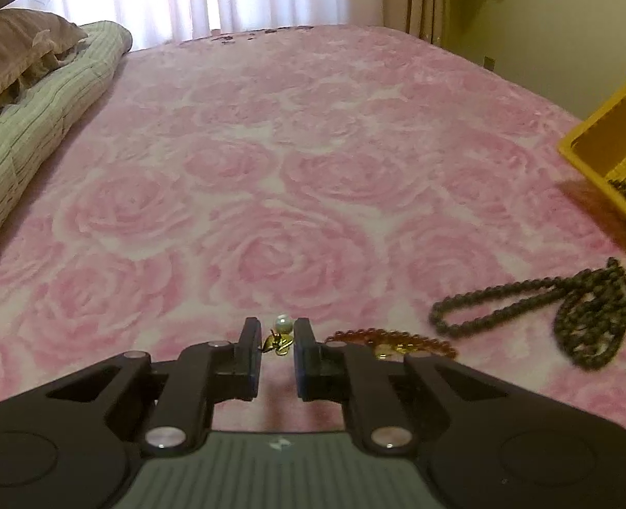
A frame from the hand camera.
- In terms of distance to the camera, which is greater: the spot at pixel [531, 262] or the spot at pixel [153, 166]?
- The spot at pixel [153, 166]
- In terms of distance to the camera, which is greater: the spot at pixel [161, 223] or the spot at pixel [63, 108]?
- The spot at pixel [63, 108]
- In terms of distance to the camera, which is greater: the spot at pixel [442, 279] or the spot at pixel [514, 52]?
- The spot at pixel [514, 52]
